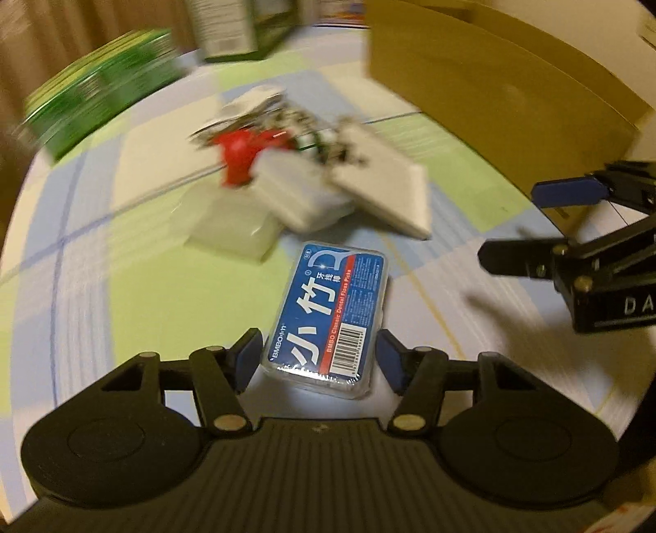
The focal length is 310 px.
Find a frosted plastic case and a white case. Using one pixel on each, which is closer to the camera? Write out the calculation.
Frosted plastic case: pixel (230, 229), depth ~ 21.8 cm
White case: pixel (295, 192), depth ~ 18.4 cm
Compare the depths: 18.4 < 21.8
Closer to the camera: white case
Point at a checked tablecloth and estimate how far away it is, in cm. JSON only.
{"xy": [135, 262], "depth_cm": 22.3}
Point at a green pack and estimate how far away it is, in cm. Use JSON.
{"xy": [102, 98], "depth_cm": 32.6}
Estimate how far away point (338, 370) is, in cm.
14.1
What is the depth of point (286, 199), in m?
0.189
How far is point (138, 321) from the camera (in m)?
0.195
